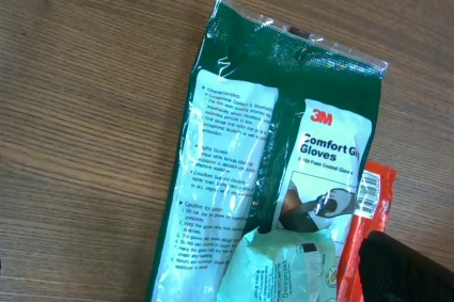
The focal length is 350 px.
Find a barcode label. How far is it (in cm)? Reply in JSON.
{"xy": [370, 181], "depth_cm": 23.8}
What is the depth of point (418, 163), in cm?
26.0
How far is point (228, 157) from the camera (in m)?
0.20
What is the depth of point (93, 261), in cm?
19.9
